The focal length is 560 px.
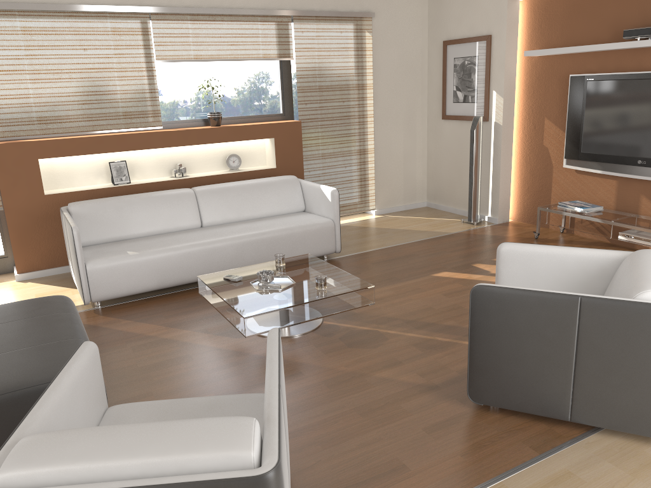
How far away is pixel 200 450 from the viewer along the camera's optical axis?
1.40m

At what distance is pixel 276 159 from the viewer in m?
5.99

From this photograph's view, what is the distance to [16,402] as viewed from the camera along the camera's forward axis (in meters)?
2.47

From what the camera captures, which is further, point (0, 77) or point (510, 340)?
point (0, 77)

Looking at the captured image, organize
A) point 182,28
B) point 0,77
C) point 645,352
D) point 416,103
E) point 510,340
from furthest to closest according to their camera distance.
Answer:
1. point 416,103
2. point 182,28
3. point 0,77
4. point 510,340
5. point 645,352

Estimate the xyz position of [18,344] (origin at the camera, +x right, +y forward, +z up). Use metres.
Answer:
(-1.57, 2.88, -0.51)

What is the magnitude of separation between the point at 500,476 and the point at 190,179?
4.19 m

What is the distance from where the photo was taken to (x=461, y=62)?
6.31 metres

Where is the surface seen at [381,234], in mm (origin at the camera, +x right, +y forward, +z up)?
(592, 6001, 98)

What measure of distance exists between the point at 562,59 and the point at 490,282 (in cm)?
254

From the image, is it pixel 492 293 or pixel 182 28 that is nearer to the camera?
pixel 492 293

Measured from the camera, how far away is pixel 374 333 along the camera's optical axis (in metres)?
3.64

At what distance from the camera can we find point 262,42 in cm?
572

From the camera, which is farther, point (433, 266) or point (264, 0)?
point (264, 0)

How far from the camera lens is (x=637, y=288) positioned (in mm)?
2378

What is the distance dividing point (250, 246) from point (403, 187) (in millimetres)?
2887

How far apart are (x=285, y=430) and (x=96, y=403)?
0.75 m

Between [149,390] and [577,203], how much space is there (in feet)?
13.9

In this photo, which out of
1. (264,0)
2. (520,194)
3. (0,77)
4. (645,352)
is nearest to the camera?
(645,352)

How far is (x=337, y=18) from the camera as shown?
6.07 meters

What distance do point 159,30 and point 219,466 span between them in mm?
4745

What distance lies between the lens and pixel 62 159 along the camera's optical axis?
5202 millimetres

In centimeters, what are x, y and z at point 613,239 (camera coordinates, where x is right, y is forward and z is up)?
(272, 533, 4)
